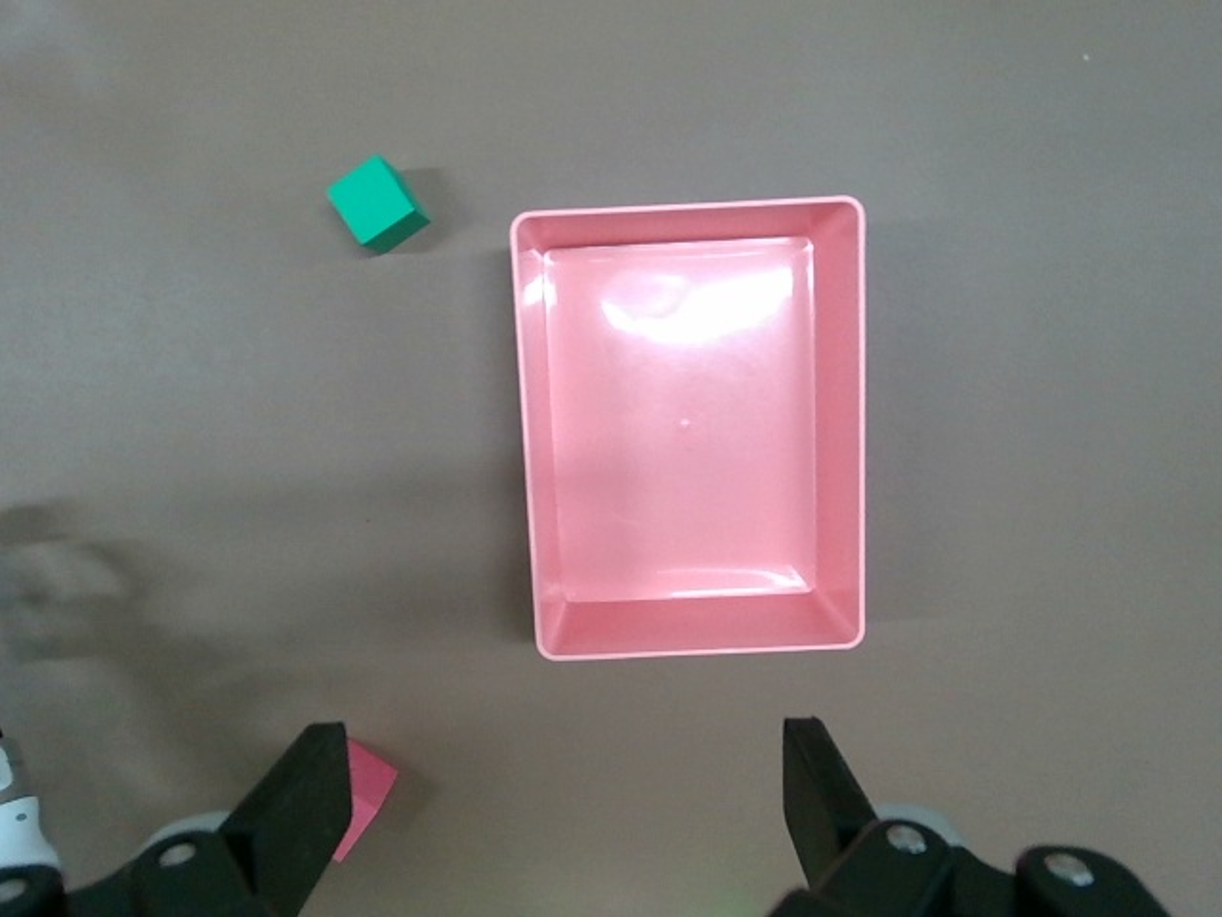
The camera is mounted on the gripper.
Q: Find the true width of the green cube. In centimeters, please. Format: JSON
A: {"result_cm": 5}
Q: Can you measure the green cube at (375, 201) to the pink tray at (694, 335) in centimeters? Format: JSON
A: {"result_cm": 27}
